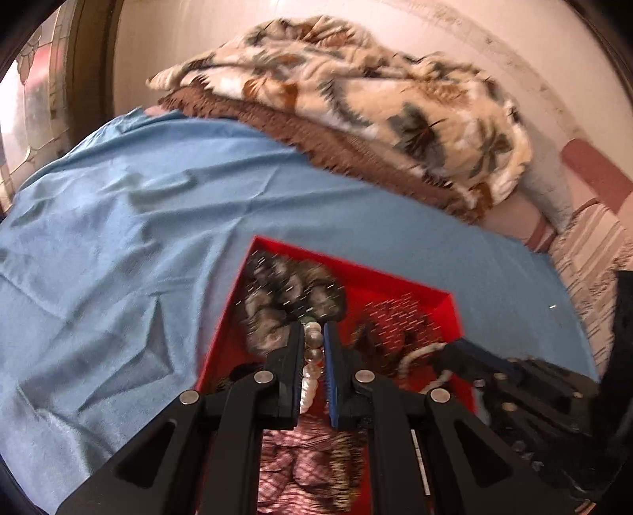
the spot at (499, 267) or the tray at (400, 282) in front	tray at (400, 282)
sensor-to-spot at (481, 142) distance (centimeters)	37.7
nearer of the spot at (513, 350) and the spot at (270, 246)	spot at (270, 246)
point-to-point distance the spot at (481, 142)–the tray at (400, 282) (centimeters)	40.0
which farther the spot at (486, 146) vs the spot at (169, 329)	spot at (486, 146)
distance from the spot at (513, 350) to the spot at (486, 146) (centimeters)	41.2
